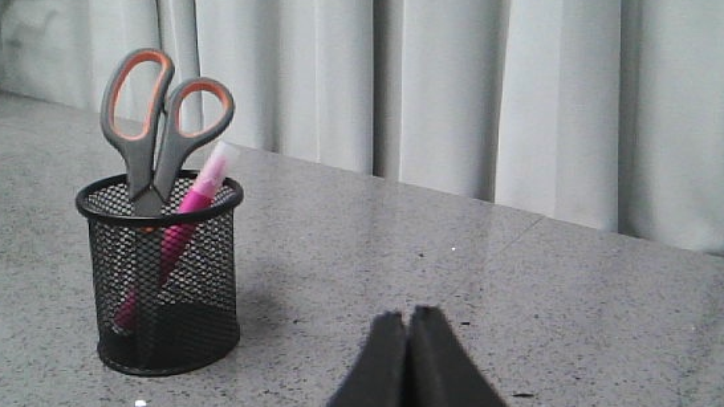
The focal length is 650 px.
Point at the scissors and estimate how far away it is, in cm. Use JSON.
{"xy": [150, 183], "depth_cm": 40.3}
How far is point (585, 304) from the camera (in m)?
0.49
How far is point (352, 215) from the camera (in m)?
0.64
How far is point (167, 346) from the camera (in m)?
0.37
